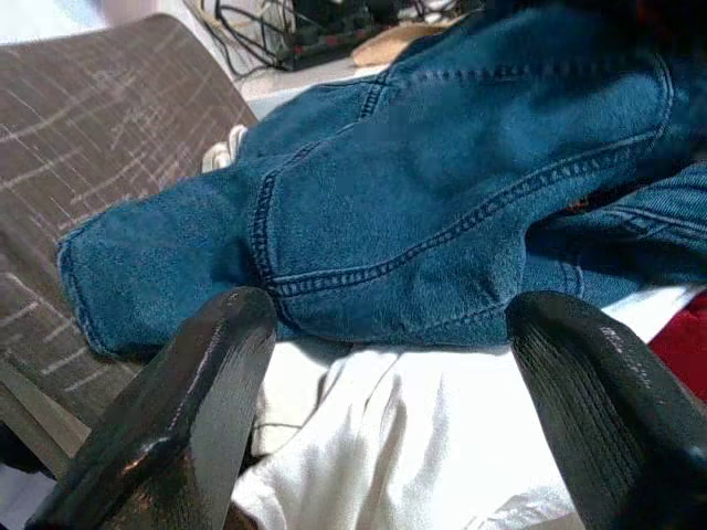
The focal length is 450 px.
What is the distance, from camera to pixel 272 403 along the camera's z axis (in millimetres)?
204

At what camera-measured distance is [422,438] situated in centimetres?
17.1

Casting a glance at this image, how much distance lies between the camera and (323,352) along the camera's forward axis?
209 millimetres

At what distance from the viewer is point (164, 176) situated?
0.333m

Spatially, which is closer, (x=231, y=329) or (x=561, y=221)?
(x=231, y=329)

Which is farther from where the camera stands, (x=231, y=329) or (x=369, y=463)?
(x=369, y=463)

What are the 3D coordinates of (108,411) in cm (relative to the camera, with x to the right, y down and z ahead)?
(-3.6, 2.1, 6.5)

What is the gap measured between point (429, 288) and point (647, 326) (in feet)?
0.286

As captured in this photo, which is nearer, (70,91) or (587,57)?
(587,57)

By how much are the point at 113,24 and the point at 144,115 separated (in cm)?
13.2

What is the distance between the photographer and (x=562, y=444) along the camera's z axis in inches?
3.18

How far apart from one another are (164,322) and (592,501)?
0.195m

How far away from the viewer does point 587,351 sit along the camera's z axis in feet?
0.234

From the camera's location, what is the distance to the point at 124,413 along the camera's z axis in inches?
2.47

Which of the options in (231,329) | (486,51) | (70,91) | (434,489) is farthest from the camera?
(70,91)

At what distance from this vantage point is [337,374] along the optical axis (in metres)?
0.200

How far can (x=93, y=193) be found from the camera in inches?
10.60

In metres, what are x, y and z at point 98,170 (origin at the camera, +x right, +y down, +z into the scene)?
(-0.162, -0.060, 0.282)

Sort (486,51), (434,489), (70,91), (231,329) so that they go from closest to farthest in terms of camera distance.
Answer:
(231,329), (434,489), (486,51), (70,91)

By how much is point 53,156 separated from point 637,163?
29.6 cm

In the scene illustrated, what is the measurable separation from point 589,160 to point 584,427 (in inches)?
5.32

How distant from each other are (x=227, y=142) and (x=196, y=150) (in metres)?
0.035

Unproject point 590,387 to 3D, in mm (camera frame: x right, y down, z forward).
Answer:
(37, 19, 70)
